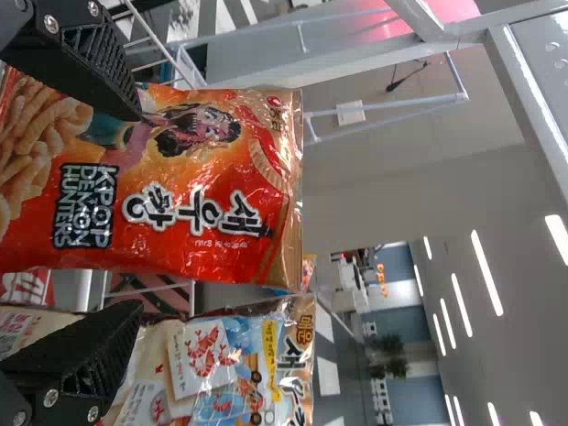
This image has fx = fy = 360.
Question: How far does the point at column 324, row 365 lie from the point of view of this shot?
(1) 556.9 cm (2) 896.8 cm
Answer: (1)

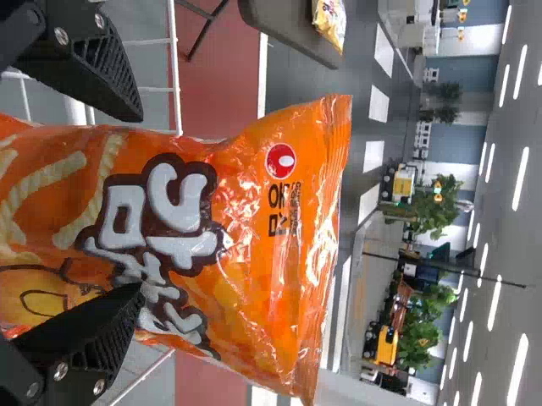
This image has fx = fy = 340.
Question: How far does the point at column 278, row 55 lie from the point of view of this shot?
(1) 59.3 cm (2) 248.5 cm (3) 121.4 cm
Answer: (2)

